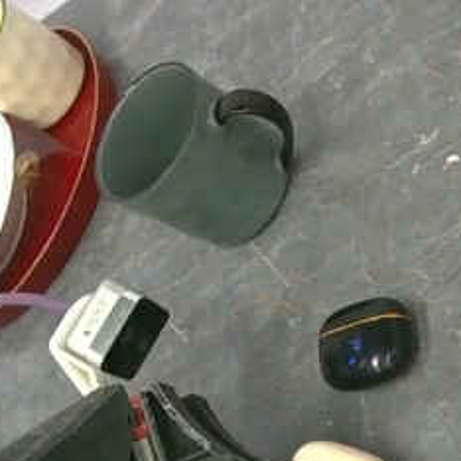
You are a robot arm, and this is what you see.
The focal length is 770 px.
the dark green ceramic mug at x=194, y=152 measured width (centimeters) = 11.7
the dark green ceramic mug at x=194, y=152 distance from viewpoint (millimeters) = 422
